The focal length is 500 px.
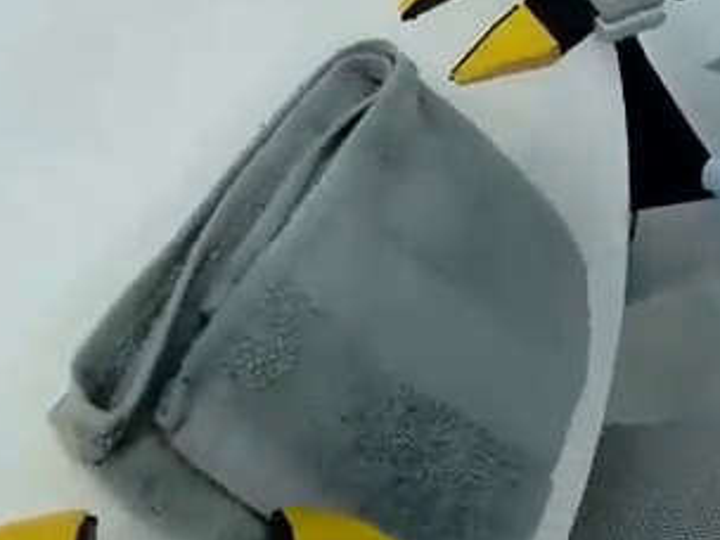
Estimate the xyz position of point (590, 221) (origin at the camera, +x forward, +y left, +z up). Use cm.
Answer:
(35.2, -17.8, 3.6)

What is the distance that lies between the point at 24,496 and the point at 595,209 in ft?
1.300

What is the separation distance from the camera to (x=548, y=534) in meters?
0.223

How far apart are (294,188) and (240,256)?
32 millimetres

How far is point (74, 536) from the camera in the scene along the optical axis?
80 mm

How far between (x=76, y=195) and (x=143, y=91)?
6.3 cm

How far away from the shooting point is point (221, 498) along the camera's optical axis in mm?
141

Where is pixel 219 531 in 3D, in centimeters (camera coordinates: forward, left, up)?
(14.2, 4.1, -8.5)

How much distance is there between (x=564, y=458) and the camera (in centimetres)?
24.7

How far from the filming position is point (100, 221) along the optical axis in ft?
0.544

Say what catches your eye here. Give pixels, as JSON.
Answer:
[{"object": "mesh office chair", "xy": [702, 515]}, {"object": "grey towel", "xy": [384, 313]}]

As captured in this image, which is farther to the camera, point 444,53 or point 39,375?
point 444,53

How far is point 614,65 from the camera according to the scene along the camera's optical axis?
0.593 meters

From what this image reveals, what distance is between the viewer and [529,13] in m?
0.173

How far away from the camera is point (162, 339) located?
0.137m

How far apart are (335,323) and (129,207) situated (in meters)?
0.089

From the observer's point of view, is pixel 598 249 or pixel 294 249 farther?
pixel 598 249

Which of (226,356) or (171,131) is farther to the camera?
(171,131)
